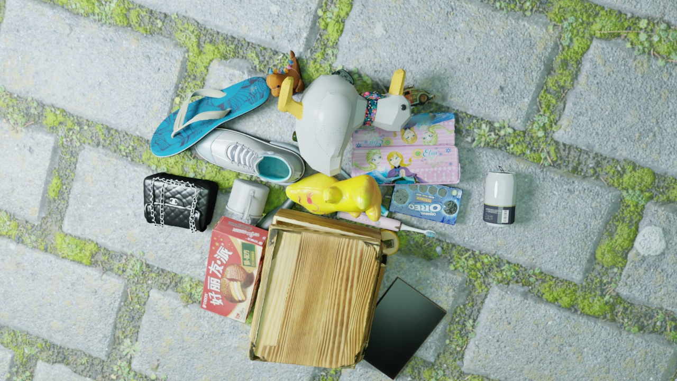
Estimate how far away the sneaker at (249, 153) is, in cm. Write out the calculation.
Edge pixels: (196, 143), (304, 170)
Physical size parallel to the image plane ≈ 23.8 cm
Size in the image = √((304 − 196)² + (170 − 143)²) = 111 px
Focal length ≈ 490 px
Depth = focal length × physical size ÷ size in the image = 490 × 23.8 ÷ 111 = 105.1 cm
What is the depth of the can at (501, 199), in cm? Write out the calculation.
Edge pixels: (501, 166), (497, 226)
Physical size parallel to the image plane ≈ 12.9 cm
Size in the image = √((501 − 497)² + (226 − 166)²) = 60 px
Depth = focal length × physical size ÷ size in the image = 490 × 12.9 ÷ 60 = 105.3 cm
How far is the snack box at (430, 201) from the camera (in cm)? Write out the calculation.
Edge pixels: (393, 192), (459, 207)
Physical size parallel to the image plane ≈ 15.0 cm
Size in the image = √((459 − 393)² + (207 − 192)²) = 68 px
Depth = focal length × physical size ÷ size in the image = 490 × 15.0 ÷ 68 = 108.1 cm
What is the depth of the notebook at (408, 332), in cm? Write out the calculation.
Edge pixels: (422, 293), (369, 363)
Physical size parallel to the image plane ≈ 20.5 cm
Size in the image = √((422 − 369)² + (363 − 293)²) = 88 px
Depth = focal length × physical size ÷ size in the image = 490 × 20.5 ÷ 88 = 114.1 cm
